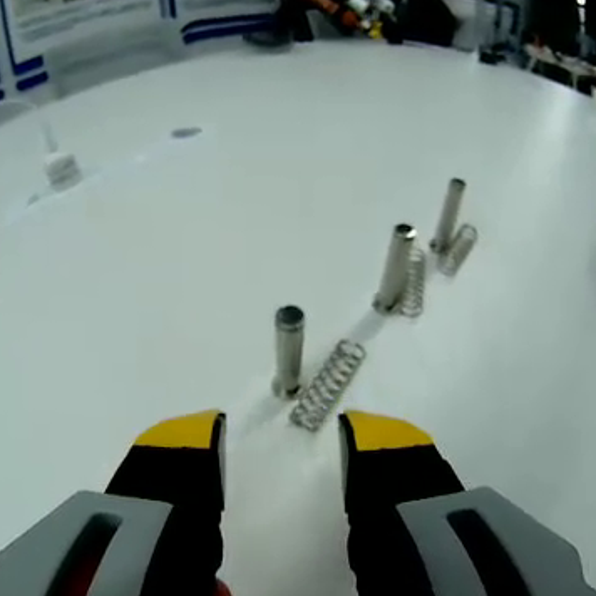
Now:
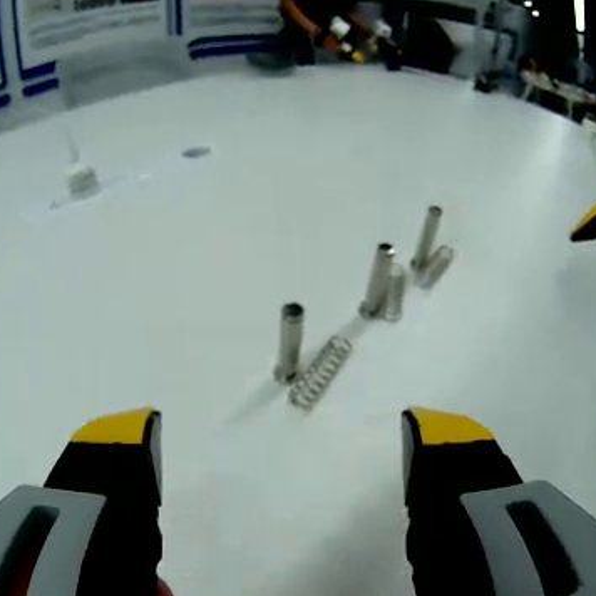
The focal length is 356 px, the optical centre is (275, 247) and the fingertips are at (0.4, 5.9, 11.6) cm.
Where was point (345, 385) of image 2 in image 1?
[359, 397]
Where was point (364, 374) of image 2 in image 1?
[380, 381]
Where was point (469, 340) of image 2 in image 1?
[500, 336]
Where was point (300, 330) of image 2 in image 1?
[300, 338]
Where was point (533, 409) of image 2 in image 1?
[569, 404]
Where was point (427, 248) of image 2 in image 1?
[449, 228]
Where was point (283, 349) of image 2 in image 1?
[282, 360]
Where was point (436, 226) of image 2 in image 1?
[458, 203]
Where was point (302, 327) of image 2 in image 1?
[302, 335]
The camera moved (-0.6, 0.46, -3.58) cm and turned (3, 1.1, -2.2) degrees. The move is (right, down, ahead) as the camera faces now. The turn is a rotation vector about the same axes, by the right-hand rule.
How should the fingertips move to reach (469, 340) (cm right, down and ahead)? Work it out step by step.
In image 1: (500, 336)
Lens distortion: too large to triangulate
Estimated depth ≈ 22.4 cm
Right of the camera ≈ 14.1 cm
Down from the camera ≈ 6.7 cm
Offset = (right, down, depth) - fingertips = (14.1, 6.7, 22.4) - (0.4, 5.9, 11.6) = (13.7, 0.8, 10.8) cm
If I closed now, would that point be between the fingertips? no
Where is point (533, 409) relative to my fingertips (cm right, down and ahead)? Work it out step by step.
In image 1: (569, 404)
Lens distortion: too large to triangulate
Estimated depth ≈ 17.1 cm
Right of the camera ≈ 17.0 cm
Down from the camera ≈ 10.7 cm
Offset = (right, down, depth) - fingertips = (17.0, 10.7, 17.1) - (0.4, 5.9, 11.6) = (16.6, 4.8, 5.5) cm
If I closed now, would that point be between the fingertips? no
